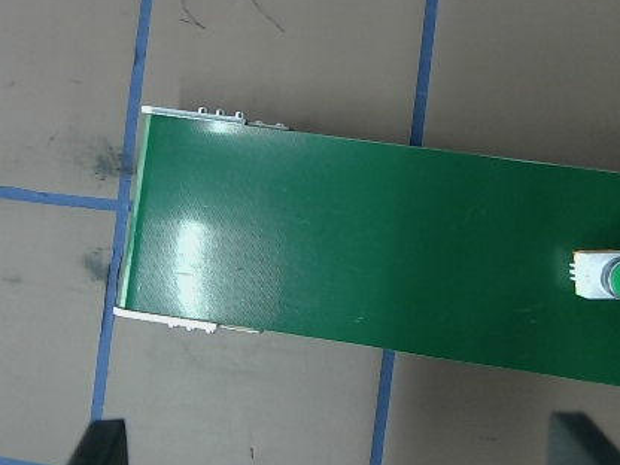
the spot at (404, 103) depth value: 570 millimetres
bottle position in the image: can't see any bottle
